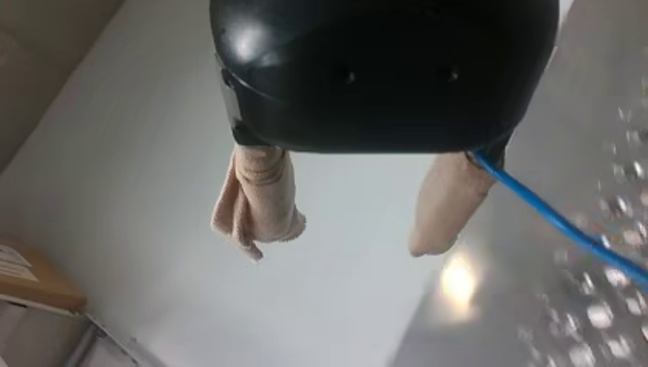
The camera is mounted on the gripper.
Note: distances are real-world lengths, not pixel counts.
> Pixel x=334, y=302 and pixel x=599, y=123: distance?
I get 86cm.
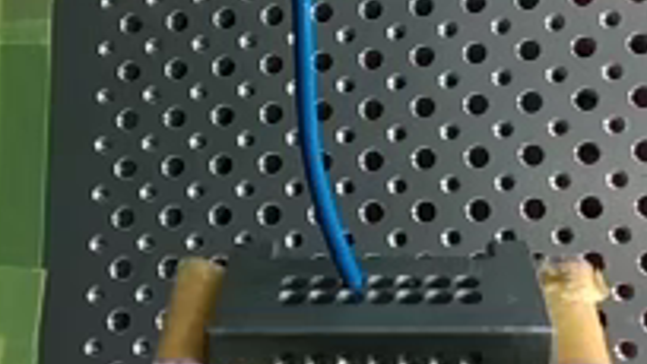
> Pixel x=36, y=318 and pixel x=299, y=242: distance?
I get 11cm.
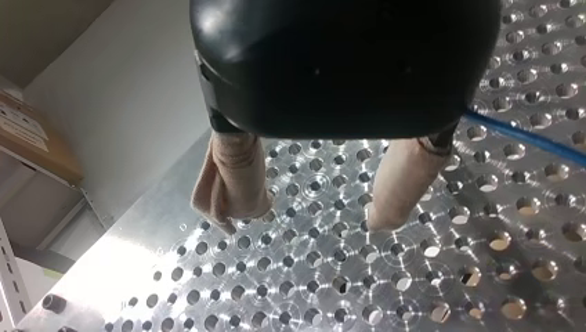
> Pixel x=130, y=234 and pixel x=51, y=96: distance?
I get 192cm.
